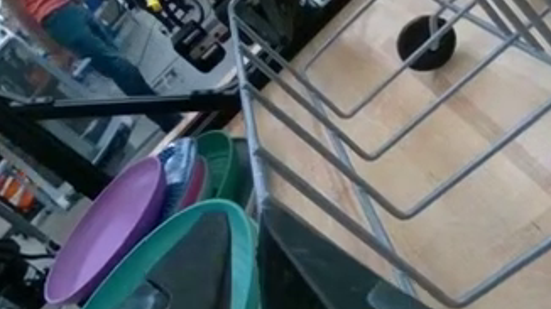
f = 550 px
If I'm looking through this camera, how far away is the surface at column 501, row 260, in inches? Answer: ~10.8 inches
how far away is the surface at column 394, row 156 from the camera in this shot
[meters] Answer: ~0.385 meters
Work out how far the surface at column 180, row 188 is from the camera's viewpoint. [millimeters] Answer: ~539 millimeters
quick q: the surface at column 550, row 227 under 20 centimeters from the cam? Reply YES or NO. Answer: NO
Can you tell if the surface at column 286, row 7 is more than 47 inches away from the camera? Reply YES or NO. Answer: NO
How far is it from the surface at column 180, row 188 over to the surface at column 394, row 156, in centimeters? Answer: ~23.5 centimeters
